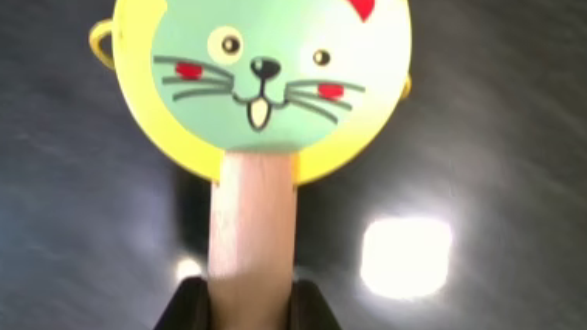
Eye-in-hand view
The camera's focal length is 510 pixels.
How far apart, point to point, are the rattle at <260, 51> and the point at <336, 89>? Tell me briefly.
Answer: Somewhere around 1.3 cm.
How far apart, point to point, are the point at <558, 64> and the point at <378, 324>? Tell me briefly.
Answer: Somewhere around 8.7 cm.
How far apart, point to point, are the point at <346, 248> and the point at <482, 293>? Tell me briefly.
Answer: Somewhere around 4.0 cm.
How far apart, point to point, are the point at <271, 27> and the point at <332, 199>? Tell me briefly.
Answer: Somewhere around 7.6 cm.
